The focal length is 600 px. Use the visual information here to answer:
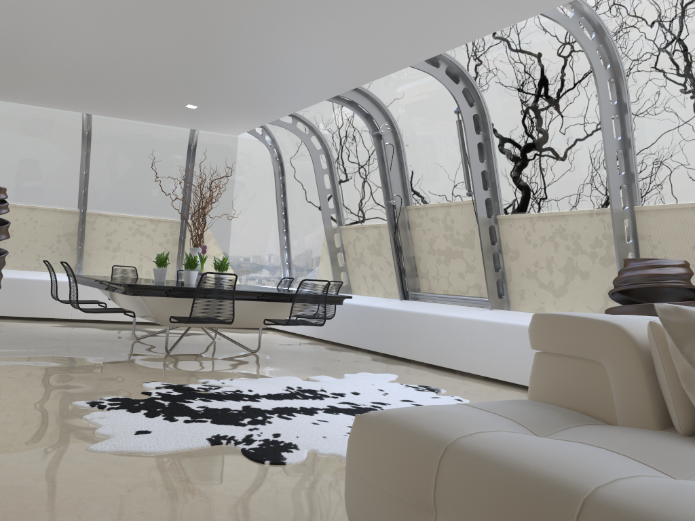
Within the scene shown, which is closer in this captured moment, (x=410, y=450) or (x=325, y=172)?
(x=410, y=450)

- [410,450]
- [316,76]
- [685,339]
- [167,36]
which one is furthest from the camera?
[316,76]

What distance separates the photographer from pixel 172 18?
478 cm

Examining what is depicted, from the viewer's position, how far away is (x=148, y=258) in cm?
988

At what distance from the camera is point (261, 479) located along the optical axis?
2712mm

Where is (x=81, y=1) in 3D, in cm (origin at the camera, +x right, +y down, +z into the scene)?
(-203, -197, 459)

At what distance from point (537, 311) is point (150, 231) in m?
6.33

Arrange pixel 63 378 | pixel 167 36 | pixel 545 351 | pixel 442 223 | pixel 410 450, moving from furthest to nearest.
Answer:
pixel 442 223 → pixel 167 36 → pixel 63 378 → pixel 545 351 → pixel 410 450

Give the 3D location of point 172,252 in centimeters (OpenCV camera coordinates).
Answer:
(-290, -14, 997)

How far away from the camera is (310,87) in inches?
247

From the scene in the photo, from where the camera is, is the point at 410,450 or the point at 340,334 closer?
the point at 410,450

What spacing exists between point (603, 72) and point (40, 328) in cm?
733

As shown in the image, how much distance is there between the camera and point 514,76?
582 cm

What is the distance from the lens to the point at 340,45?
508 cm

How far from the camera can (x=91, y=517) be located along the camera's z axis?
218 cm

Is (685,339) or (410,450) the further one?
(685,339)

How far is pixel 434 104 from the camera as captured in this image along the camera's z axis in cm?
681

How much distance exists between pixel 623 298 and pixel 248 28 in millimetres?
3615

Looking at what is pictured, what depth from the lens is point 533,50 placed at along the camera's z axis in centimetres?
546

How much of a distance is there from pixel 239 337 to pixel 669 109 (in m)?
6.13

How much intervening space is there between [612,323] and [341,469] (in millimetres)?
1449

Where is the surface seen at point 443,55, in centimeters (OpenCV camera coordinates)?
(95, -203, 598)

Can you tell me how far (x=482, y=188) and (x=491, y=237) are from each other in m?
0.57
